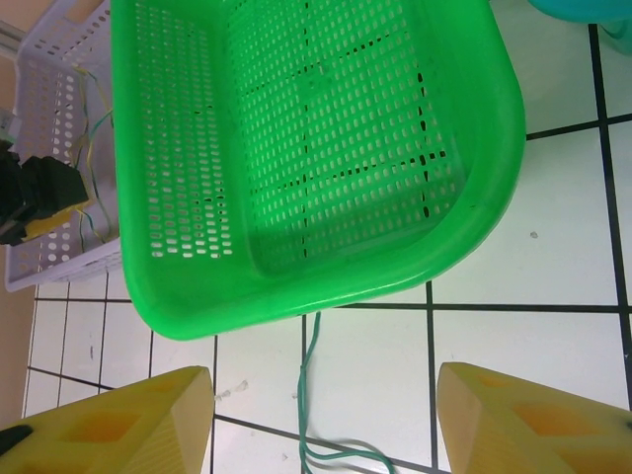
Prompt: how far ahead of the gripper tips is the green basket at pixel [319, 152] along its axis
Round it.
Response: 24cm forward.

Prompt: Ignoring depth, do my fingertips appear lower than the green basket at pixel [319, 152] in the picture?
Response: Yes.

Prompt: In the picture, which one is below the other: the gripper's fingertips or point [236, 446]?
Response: Point [236, 446].

